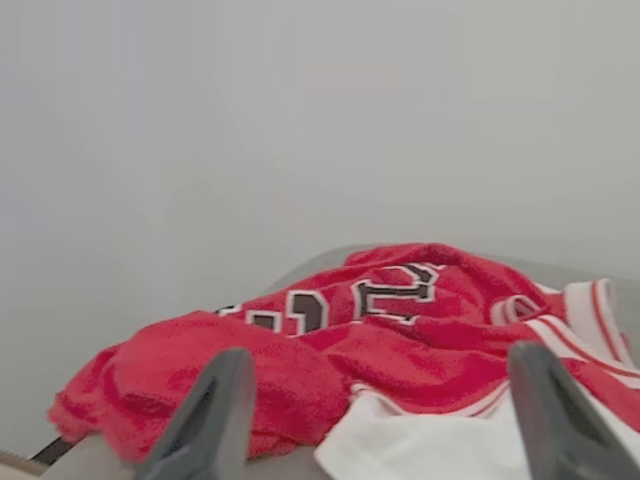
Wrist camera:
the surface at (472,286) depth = 39.0 centimetres
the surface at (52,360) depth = 82.0 centimetres
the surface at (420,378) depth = 32.8 centimetres
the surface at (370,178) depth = 69.9 centimetres
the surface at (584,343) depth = 33.1 centimetres
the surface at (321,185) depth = 73.4 centimetres
